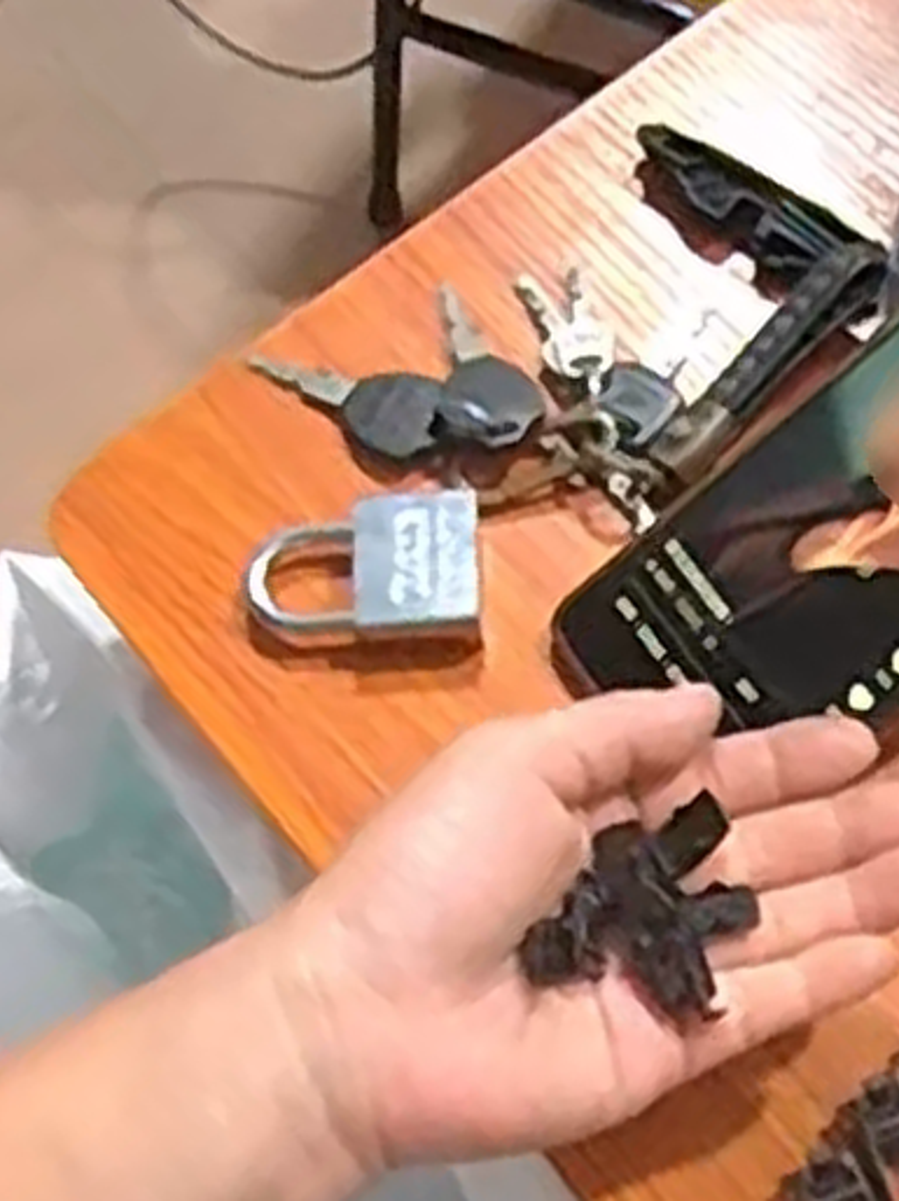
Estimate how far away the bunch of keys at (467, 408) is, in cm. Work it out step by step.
Opposite edges: (251, 367), (683, 438)
Actual size ≈ 12.0 cm
Size in the image = √((683 - 251)² + (438 - 367)²) = 438 px
Focal length ≈ 1660 px
Depth = focal length × actual size / size in the image = 1660 × 12.0 / 438 = 45.5 cm
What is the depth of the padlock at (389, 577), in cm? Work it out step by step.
Opposite edges: (242, 578), (479, 563)
Actual size ≈ 6.2 cm
Size in the image = √((479 - 242)² + (578 - 563)²) = 237 px
Depth = focal length × actual size / size in the image = 1660 × 6.2 / 237 = 43.4 cm
